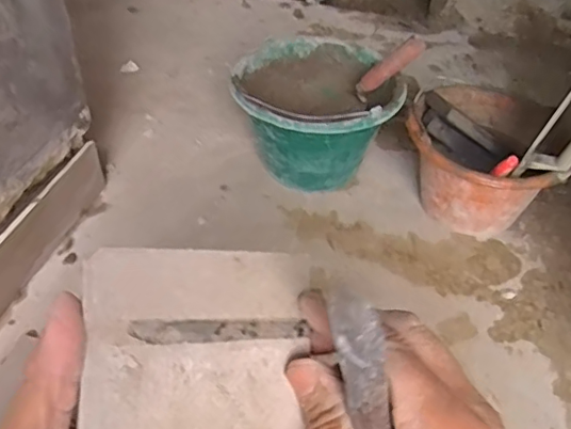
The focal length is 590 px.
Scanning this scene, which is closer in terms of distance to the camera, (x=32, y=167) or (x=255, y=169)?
(x=32, y=167)

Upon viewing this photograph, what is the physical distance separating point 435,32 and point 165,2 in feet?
2.23

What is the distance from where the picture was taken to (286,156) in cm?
95.8

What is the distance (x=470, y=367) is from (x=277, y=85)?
58.2 cm

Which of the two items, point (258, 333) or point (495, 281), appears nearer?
point (258, 333)

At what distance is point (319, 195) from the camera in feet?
3.31

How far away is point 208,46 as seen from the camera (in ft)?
4.46

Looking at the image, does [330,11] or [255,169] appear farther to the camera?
[330,11]

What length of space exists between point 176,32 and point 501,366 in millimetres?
1043

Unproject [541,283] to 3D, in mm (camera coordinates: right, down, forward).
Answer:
(381, 102, 881)

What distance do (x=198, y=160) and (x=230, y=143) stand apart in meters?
0.07

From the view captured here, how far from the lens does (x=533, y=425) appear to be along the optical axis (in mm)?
728

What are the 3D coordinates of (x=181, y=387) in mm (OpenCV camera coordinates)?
(-41, 68, 232)

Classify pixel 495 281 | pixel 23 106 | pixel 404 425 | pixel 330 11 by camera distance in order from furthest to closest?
pixel 330 11
pixel 495 281
pixel 23 106
pixel 404 425

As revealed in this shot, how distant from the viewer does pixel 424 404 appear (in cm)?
21.2

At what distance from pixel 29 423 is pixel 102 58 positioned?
1202 millimetres

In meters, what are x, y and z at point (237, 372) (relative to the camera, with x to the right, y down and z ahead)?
(-0.020, 0.065, 0.243)

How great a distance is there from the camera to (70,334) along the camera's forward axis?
0.21m

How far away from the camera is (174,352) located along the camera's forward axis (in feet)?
0.76

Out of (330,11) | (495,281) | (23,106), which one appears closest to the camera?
(23,106)

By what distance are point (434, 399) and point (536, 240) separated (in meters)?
0.81

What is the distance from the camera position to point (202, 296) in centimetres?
24.0

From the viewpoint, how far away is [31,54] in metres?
0.77
